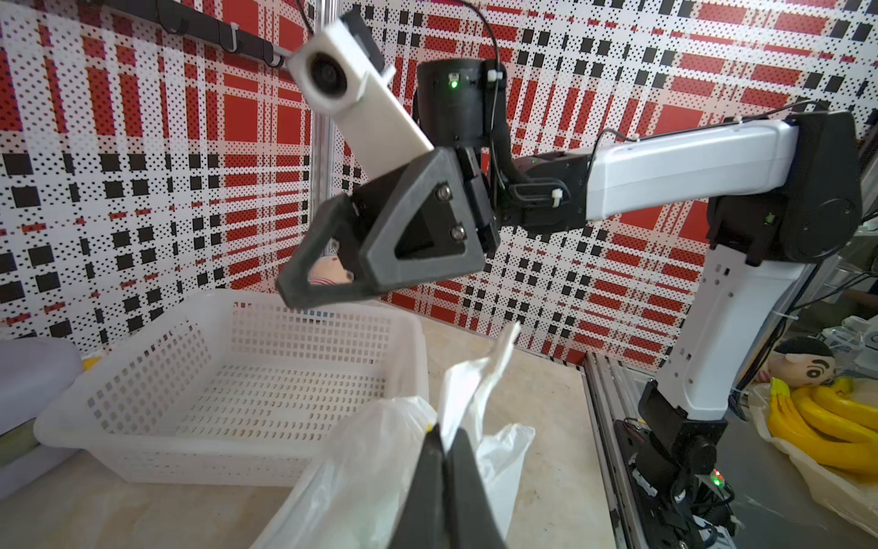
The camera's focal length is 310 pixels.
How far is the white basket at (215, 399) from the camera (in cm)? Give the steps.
Physical size: about 26.0 cm
Opposite edges: (229, 484), (235, 291)
Size in pixels = sqrt((235 - 229)^2 + (484 - 291)^2) = 193 px
Depth = focal length * physical size / size in pixels = 310 * 26.0 / 193 = 41.8 cm
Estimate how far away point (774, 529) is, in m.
0.427
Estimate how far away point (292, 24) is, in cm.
59.8
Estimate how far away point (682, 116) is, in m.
0.564
